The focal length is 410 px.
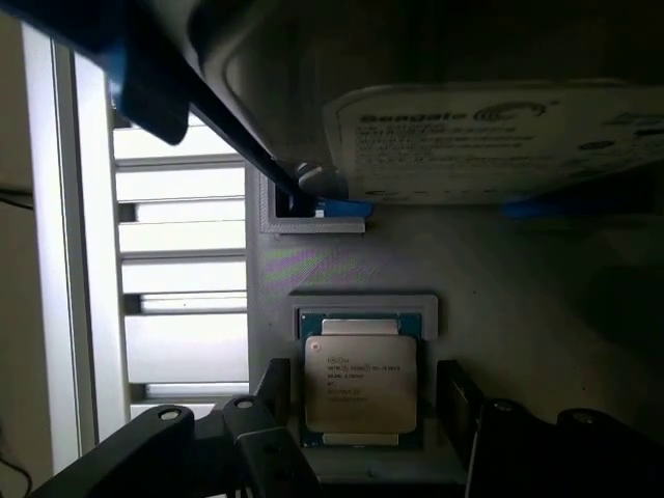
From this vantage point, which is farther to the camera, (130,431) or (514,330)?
(514,330)

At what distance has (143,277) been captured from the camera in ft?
0.57

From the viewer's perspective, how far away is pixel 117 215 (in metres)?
0.17

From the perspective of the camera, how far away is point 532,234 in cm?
15.9

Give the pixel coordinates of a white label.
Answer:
(499, 139)

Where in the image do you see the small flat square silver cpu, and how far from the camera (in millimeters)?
(360, 384), 151 millimeters

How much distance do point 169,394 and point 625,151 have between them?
0.18 metres

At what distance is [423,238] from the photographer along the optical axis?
16.2cm

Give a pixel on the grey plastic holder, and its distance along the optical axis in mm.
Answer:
(429,313), 152 mm

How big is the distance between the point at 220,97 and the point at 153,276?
0.481 feet

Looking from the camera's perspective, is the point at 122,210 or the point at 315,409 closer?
the point at 315,409

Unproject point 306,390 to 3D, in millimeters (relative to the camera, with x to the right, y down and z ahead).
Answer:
(-9, 51, 152)

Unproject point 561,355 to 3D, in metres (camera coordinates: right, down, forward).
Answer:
(0.091, 0.040, 0.161)

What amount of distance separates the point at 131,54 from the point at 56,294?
0.580 ft

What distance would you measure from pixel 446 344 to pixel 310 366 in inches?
2.17

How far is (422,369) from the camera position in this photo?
0.16 metres

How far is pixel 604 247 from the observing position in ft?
0.52

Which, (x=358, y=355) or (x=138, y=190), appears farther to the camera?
(x=138, y=190)

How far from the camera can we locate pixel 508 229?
15.9cm

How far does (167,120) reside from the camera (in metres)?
0.04
